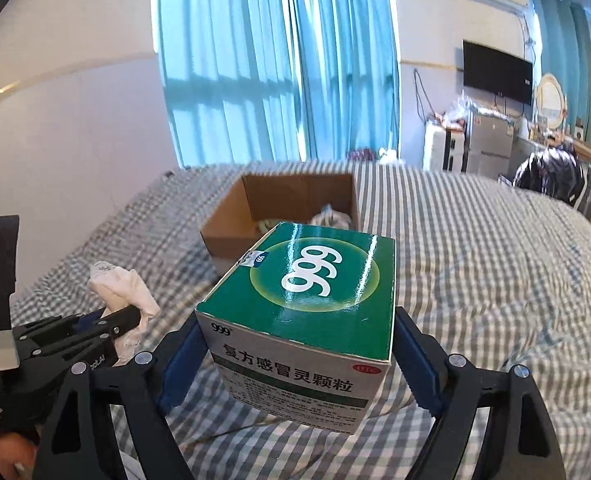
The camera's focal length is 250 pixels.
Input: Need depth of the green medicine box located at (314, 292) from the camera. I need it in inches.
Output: 4 in
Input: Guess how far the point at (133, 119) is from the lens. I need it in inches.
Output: 25 in
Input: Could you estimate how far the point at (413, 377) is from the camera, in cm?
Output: 7 cm
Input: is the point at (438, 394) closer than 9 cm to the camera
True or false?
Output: true
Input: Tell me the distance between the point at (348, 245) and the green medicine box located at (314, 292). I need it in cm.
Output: 4 cm
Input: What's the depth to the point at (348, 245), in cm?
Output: 13 cm
